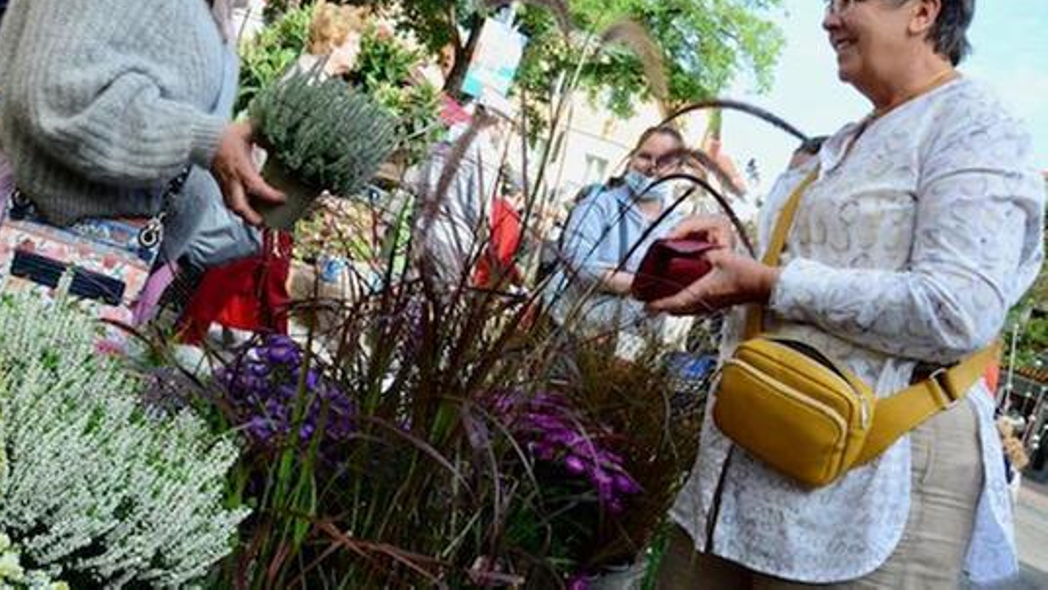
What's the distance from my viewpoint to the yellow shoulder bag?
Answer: Approximately 2.1 m.
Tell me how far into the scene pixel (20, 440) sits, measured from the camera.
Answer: I'd say 1.6 m.
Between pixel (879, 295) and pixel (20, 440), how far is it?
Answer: Straight line: 1.1 m.
